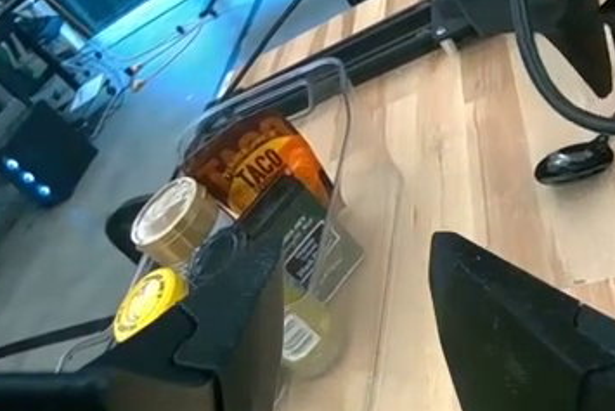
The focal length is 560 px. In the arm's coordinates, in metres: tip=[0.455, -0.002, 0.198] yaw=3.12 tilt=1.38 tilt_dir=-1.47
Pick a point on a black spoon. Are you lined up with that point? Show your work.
Black spoon: at (577, 162)
Where the gripper would land if it went straight down: below the picture
Offset right in the picture ≈ 0.064 m
Offset up in the picture ≈ 0.201 m
Picture right, in the arm's axes = (cos(yaw), sin(yaw)) = (cos(3.12), sin(3.12)) = (-1.000, 0.022)
Picture up, in the arm's axes = (-sin(yaw), cos(yaw)) = (-0.022, -1.000)
Move = offset right × picture right + offset up × picture up = 0.064 × (-1.000, 0.022) + 0.201 × (-0.022, -1.000) = (-0.068, -0.200) m
New position = tip + move = (0.455, -0.002) + (-0.068, -0.200) = (0.387, -0.202) m
Distance to move = √((-0.068)² + (-0.200)²) = 0.211 m
Lined up (within 0.02 m)? 0.211 ≥ 0.02, so no
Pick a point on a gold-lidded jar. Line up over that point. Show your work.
Gold-lidded jar: at (181, 217)
Where the gripper would land if it went straight down: below the picture
Offset right in the picture ≈ -0.166 m
Offset up in the picture ≈ 0.206 m
Picture right, in the arm's axes = (cos(yaw), sin(yaw)) = (cos(3.12), sin(3.12)) = (-1.000, 0.022)
Picture up, in the arm's axes = (-sin(yaw), cos(yaw)) = (-0.022, -1.000)
Move = offset right × picture right + offset up × picture up = -0.166 × (-1.000, 0.022) + 0.206 × (-0.022, -1.000) = (0.161, -0.210) m
New position = tip + move = (0.455, -0.002) + (0.161, -0.210) = (0.616, -0.212) m
Distance to move = √(0.161² + (-0.210)²) = 0.265 m
Lined up before moving (within 0.02 m)? 0.265 ≥ 0.02, so no
